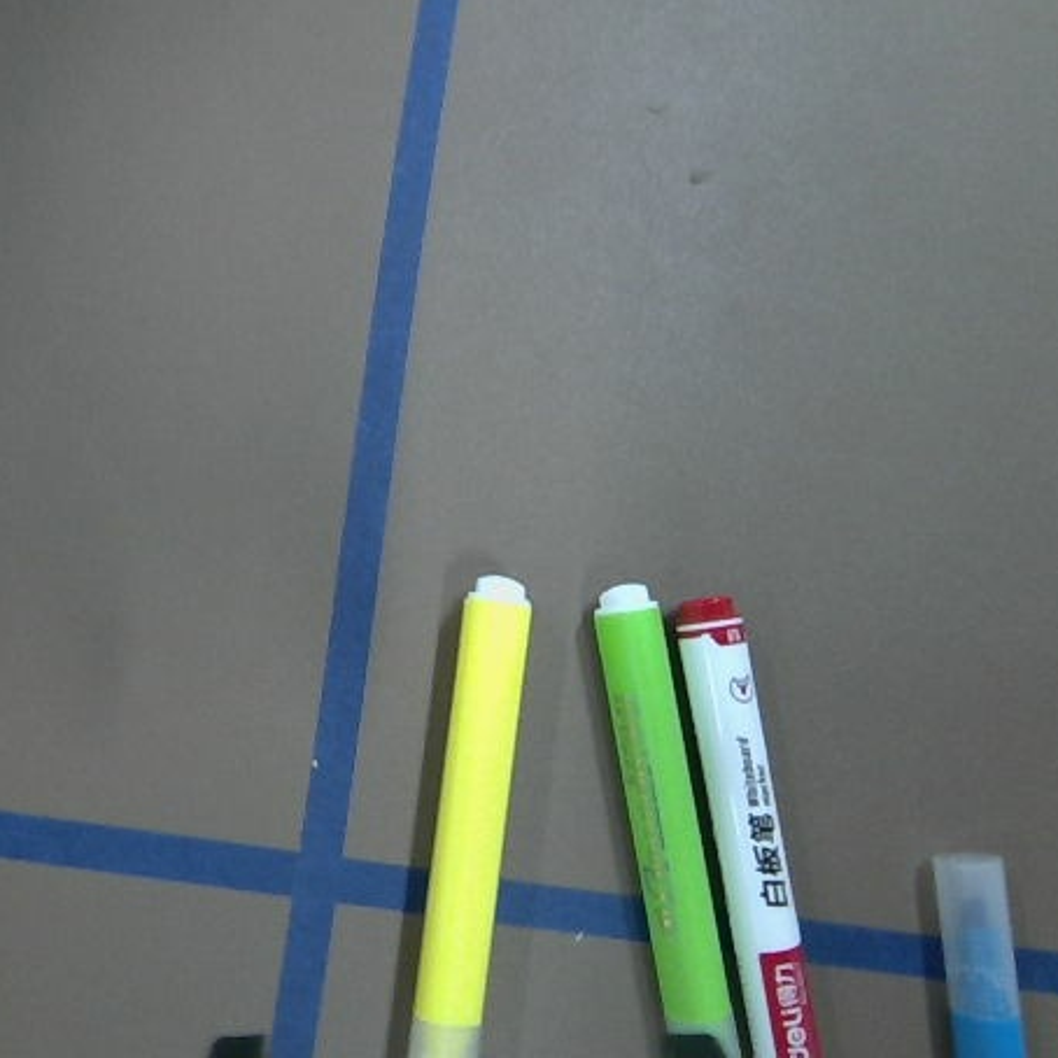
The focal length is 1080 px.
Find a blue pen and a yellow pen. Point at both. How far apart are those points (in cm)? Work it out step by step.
Blue pen: pixel (972, 882), depth ≈ 25.5 cm
Yellow pen: pixel (495, 614), depth ≈ 25.0 cm
Difference across the image ≈ 13.0 cm
Depth difference = 25.5 - 25.0 = 0.5 cm
Total distance = √(difference across the image² + depth difference²) = √(13.0² + 0.5²) = 13.0 cm
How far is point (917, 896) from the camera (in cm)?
26.5
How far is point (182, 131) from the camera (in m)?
0.273
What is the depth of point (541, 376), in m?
0.273
